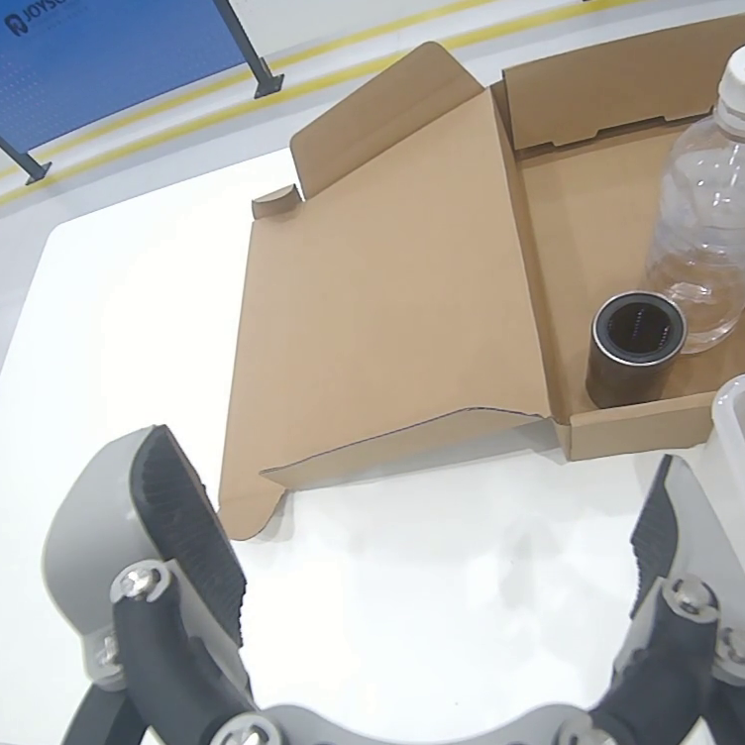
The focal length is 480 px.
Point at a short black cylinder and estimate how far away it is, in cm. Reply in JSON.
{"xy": [639, 330], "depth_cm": 28.4}
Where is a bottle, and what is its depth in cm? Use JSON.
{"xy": [735, 173], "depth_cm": 20.4}
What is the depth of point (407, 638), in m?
0.308
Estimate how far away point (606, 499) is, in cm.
30.8
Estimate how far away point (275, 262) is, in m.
0.459
